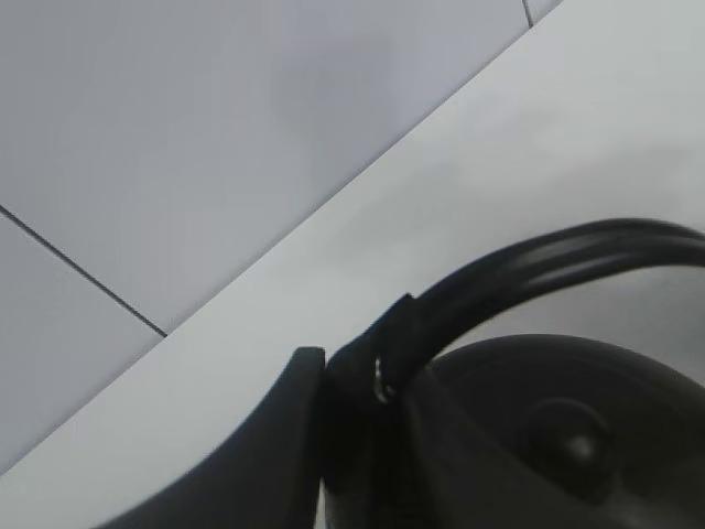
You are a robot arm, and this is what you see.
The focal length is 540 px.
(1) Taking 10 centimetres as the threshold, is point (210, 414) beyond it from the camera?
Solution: Yep.
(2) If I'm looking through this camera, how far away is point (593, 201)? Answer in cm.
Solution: 31.9 centimetres.
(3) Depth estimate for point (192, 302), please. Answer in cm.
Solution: 43.3 centimetres.
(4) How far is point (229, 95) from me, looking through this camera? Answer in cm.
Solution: 37.7 centimetres.
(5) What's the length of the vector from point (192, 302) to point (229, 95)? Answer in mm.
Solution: 165 millimetres.
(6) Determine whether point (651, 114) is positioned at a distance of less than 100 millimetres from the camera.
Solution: Nope.
